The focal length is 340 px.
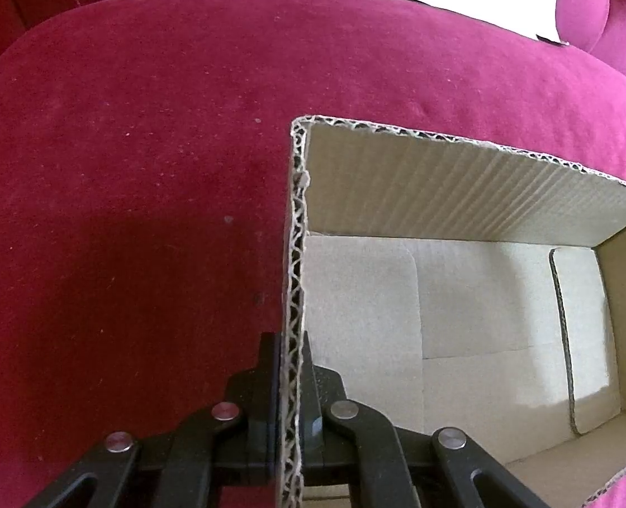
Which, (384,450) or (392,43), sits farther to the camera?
(392,43)

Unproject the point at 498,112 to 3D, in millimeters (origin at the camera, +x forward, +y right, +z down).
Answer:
(211, 139, -102)

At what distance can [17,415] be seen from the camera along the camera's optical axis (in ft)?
0.325

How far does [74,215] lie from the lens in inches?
5.59

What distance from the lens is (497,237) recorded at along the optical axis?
15.7cm

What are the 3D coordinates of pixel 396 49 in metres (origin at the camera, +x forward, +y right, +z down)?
(0.223, 0.067, -0.154)

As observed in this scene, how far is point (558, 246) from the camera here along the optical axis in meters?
0.168

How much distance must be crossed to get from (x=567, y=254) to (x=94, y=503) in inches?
9.31

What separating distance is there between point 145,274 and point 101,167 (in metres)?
0.072

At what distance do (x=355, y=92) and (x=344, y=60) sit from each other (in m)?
0.036

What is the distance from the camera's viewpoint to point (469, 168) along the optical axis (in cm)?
10.9

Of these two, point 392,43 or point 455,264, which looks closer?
point 455,264

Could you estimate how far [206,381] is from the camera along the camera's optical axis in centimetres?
12.2

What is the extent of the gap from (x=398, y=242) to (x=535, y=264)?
3.34 inches

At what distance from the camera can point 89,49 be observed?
20.1 centimetres

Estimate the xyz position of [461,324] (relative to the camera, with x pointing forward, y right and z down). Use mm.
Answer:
(145, 69, 32)

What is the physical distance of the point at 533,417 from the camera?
0.130 meters

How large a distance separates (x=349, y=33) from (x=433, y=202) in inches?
7.05

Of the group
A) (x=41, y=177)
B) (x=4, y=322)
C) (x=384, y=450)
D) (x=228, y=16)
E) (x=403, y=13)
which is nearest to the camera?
(x=384, y=450)

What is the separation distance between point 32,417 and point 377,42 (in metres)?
0.318

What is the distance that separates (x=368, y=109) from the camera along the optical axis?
19.1cm

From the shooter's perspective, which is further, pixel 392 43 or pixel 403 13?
pixel 403 13

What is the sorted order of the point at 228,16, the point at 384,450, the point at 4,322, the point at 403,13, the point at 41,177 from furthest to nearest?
the point at 403,13 > the point at 228,16 > the point at 41,177 > the point at 4,322 > the point at 384,450
